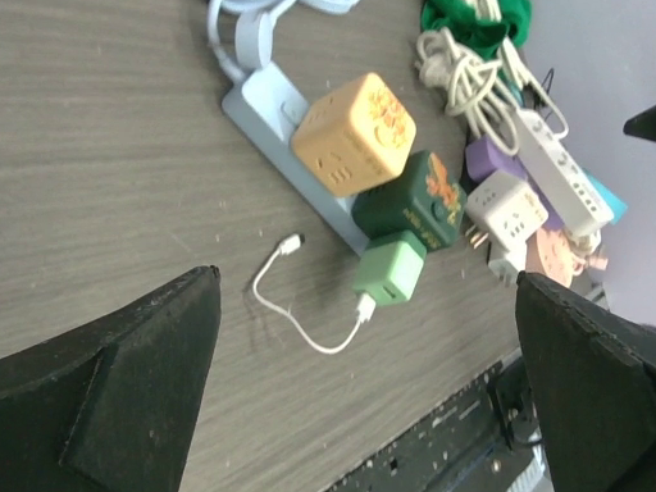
Which way must the dark green cube at (x=418, y=203) move to reach the pale blue power strip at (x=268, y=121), left or right?

left

If the gripper fingers can only open to 0.99 inches, is the light green plug narrow enough to fit between them? (Y/N)

N.

Which horizontal direction does the pale blue power strip take toward the light green plug in this image, right or left?

right

which way does the pale blue power strip move in the image to get to the dark green cube at (x=418, y=203), up or down?

down

can you tell me if the light green plug is down or up from the pale blue power strip in the picture?

down

